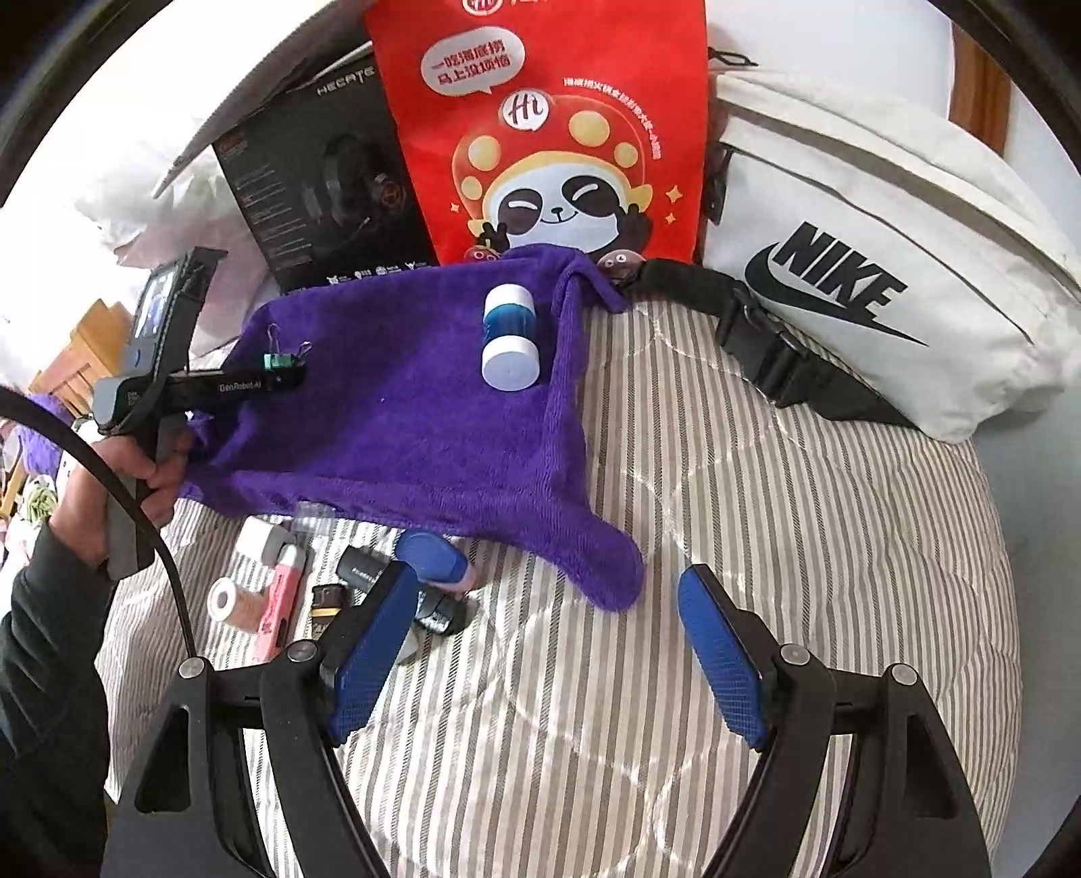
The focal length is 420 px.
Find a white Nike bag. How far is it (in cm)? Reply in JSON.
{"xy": [823, 166], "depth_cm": 17.0}
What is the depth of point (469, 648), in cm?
18.7
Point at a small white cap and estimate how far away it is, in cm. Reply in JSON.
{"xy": [512, 358], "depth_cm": 24.2}
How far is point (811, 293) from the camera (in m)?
0.23
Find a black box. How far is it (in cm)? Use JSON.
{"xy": [313, 169], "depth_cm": 26.0}
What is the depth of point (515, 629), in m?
0.19
